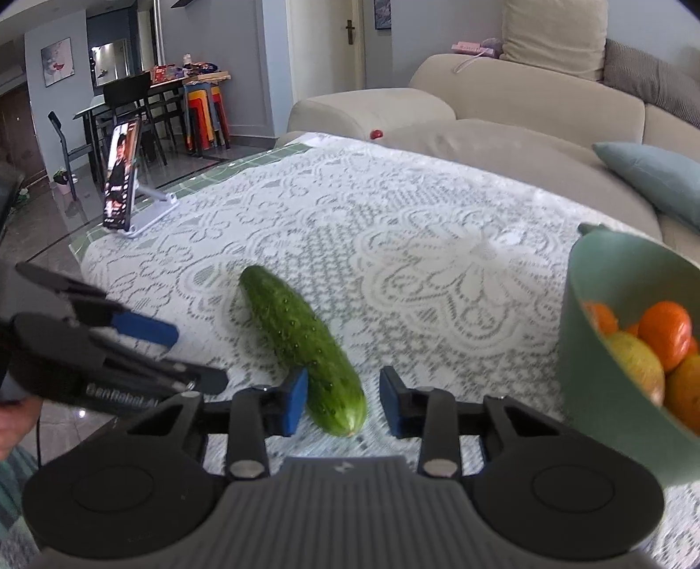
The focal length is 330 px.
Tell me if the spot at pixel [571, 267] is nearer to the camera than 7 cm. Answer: no
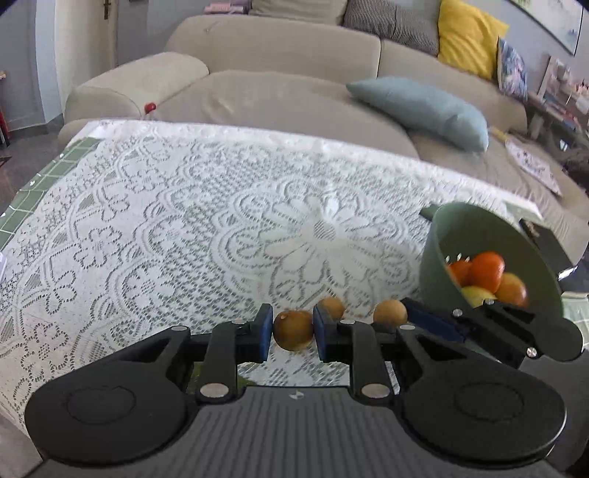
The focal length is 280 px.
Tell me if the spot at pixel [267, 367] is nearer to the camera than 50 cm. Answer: yes
